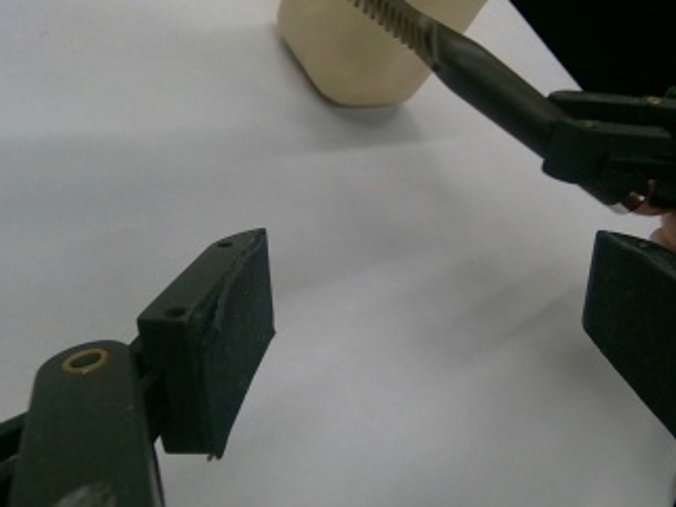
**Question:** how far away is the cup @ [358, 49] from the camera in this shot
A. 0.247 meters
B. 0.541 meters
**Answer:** A. 0.247 meters

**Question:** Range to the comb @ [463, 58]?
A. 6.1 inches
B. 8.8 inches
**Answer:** A. 6.1 inches

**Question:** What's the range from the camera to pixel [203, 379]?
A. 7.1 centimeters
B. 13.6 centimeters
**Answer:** A. 7.1 centimeters

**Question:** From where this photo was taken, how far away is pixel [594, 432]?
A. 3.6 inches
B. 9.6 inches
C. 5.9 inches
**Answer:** B. 9.6 inches

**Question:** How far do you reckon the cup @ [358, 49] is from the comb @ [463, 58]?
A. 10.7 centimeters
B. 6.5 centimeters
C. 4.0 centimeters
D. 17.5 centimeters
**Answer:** A. 10.7 centimeters

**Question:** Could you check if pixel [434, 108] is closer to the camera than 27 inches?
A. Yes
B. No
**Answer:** A. Yes

